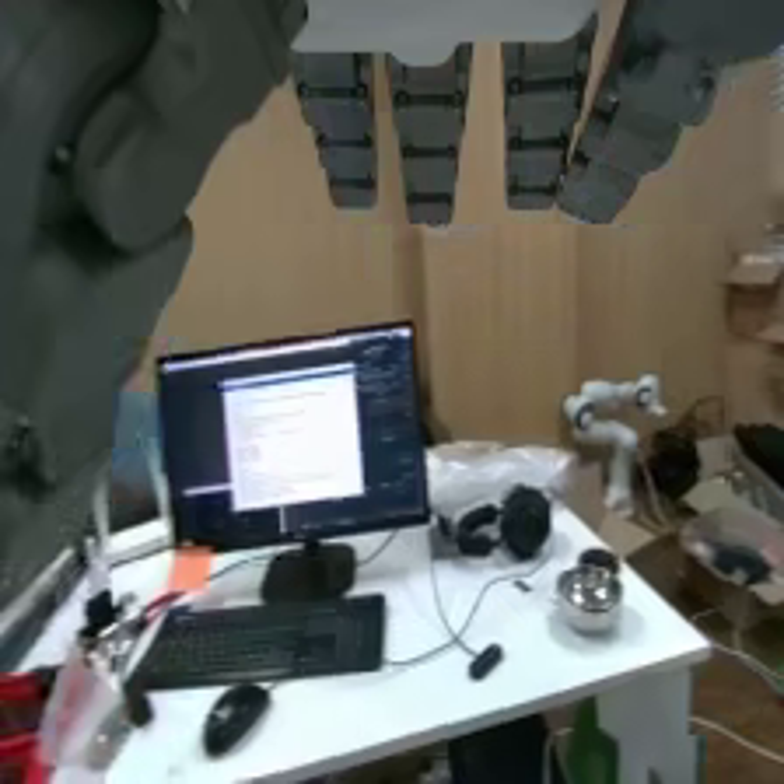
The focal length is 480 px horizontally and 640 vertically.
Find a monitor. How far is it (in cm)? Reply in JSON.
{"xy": [309, 442], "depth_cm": 102.1}
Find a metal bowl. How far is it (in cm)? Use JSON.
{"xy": [589, 596], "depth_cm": 83.8}
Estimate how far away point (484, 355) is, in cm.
266.8
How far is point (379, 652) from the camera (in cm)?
82.5
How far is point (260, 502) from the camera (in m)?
1.022
